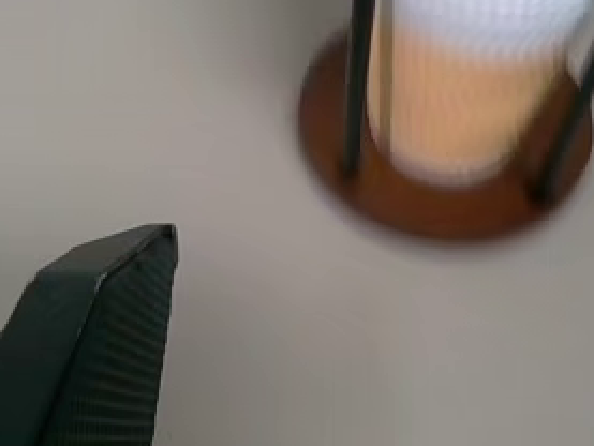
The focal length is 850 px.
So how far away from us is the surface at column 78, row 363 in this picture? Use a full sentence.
The distance from the camera to the surface at column 78, row 363 is 2.7 inches.
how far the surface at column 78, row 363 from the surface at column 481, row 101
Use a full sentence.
The actual distance between the surface at column 78, row 363 and the surface at column 481, row 101 is close to 8.0 inches.
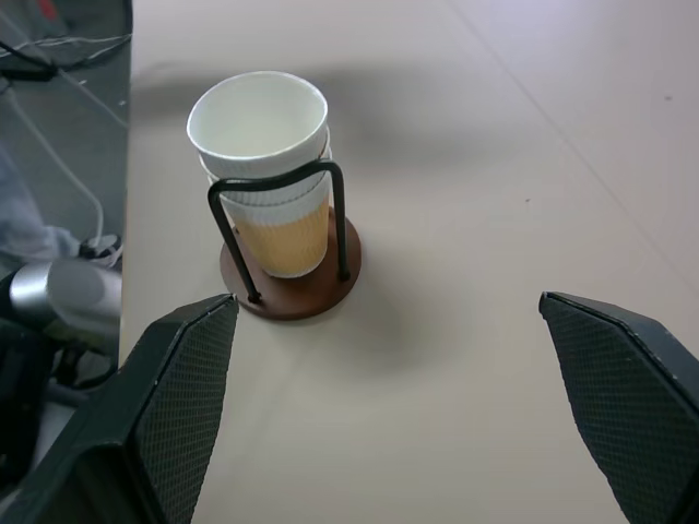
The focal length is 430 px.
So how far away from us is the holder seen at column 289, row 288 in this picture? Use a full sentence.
The distance from the camera to the holder seen at column 289, row 288 is 11.7 inches.
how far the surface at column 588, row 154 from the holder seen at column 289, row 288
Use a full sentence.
The actual distance between the surface at column 588, row 154 and the holder seen at column 289, row 288 is close to 11.3 inches.
